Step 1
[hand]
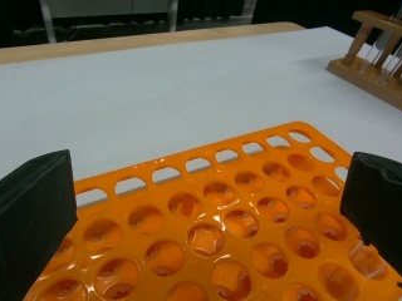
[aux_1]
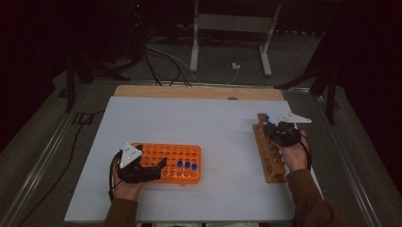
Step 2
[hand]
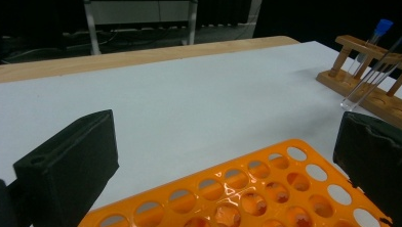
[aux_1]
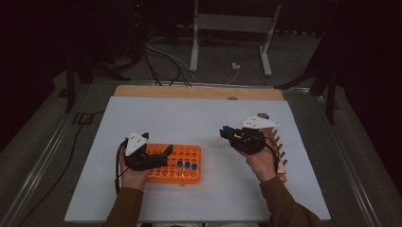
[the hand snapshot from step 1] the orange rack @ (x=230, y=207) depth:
15.4 cm
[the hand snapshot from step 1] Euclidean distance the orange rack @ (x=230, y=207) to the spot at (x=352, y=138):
22.0 cm
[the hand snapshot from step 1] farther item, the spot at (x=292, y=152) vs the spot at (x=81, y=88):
the spot at (x=81, y=88)
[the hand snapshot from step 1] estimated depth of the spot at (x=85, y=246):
12.4 cm
